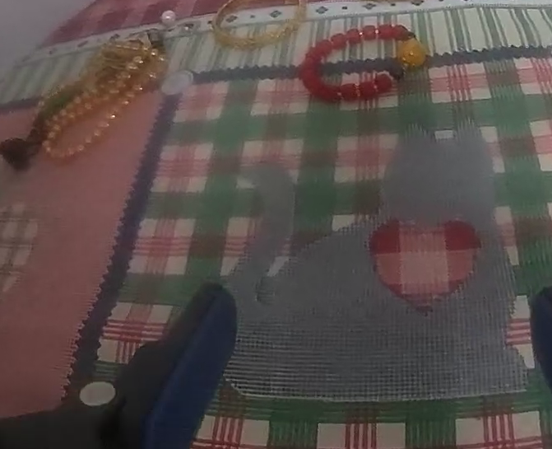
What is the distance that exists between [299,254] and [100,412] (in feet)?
0.512

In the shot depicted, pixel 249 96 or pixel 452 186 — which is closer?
pixel 452 186

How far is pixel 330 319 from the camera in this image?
207 millimetres

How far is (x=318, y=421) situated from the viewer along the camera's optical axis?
183 mm

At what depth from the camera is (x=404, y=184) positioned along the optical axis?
0.771ft

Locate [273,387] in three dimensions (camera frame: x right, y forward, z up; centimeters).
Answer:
(-0.3, 19.5, -6.5)

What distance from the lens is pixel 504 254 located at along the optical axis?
7.97 inches

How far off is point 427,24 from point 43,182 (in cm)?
26.6

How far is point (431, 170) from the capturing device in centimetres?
23.5

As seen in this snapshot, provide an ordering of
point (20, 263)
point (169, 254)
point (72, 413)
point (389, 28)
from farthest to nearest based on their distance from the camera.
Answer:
point (389, 28), point (20, 263), point (169, 254), point (72, 413)

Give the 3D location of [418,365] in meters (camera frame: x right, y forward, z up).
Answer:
(0.053, 0.186, -0.056)

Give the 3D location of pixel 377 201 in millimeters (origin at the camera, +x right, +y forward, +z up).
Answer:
(47, 234, 11)

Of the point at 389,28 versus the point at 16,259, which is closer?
the point at 16,259

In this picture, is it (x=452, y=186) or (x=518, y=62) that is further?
(x=518, y=62)

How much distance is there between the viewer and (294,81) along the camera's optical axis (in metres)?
0.292

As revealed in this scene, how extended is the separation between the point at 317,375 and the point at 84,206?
166mm

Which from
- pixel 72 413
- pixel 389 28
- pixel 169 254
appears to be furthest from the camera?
pixel 389 28

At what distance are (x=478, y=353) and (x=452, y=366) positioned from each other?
0.46 inches

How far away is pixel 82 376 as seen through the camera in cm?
21.6

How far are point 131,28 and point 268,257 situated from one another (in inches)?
9.70

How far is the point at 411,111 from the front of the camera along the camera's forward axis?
25.7 cm

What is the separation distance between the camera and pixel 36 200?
11.46 inches

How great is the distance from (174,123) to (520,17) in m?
0.229
